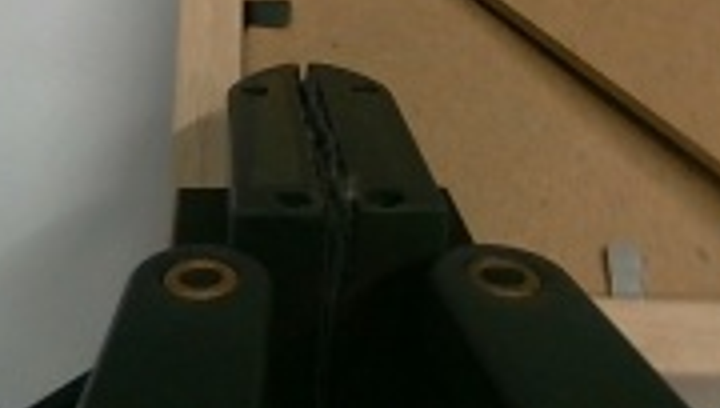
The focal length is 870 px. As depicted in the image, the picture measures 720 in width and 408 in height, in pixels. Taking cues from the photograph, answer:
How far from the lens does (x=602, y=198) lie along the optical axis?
11.6 cm

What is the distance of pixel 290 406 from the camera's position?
81 mm

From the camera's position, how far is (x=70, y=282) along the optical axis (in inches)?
5.20

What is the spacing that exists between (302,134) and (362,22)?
41 mm

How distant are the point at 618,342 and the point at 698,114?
6.1 cm

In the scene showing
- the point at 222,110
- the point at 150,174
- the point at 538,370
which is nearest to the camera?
the point at 538,370

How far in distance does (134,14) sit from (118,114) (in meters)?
0.02

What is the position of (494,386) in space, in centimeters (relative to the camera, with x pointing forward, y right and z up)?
(6.4, 0.9, -1.2)

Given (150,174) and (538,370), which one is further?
(150,174)

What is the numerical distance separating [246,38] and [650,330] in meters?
0.06

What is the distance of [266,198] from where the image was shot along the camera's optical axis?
0.08m

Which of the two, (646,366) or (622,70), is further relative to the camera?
(622,70)

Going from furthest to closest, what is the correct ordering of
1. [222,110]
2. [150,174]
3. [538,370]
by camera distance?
[150,174]
[222,110]
[538,370]

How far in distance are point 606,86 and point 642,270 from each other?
2.7 centimetres

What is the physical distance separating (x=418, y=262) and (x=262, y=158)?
0.02 metres

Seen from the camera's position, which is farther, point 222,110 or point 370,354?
point 222,110

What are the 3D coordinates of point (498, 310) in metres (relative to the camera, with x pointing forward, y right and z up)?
(0.072, 0.010, -0.008)

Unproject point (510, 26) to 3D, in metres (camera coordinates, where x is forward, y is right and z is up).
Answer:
(0.130, 0.021, 0.026)

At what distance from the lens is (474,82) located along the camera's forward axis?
0.12 m

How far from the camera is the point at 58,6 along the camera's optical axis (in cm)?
15.1

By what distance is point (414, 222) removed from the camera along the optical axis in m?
0.08

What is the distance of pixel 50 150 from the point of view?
14.0cm

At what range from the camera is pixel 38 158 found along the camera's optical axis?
5.47 inches
